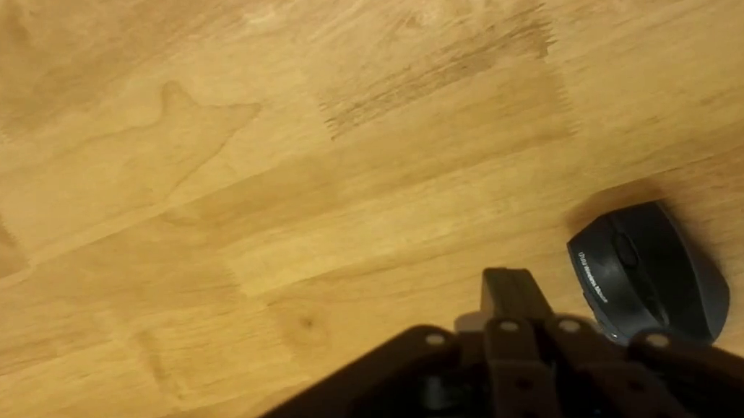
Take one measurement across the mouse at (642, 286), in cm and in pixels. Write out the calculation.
Real size ≈ 6.7 cm
Edge pixels: (594, 312), (706, 253)
Apparent size = √((706 − 594)² + (312 − 253)²) = 127 px
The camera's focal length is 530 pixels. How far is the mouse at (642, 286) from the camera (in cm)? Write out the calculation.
Distance from the camera = focal length × real size ÷ apparent size = 530 × 6.7 ÷ 127 = 28.0 cm
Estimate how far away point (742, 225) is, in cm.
29.4
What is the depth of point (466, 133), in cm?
30.4
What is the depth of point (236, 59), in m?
0.31
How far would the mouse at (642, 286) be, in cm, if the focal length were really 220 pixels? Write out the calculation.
Distance from the camera = focal length × real size ÷ apparent size = 220 × 6.7 ÷ 127 = 11.6 cm
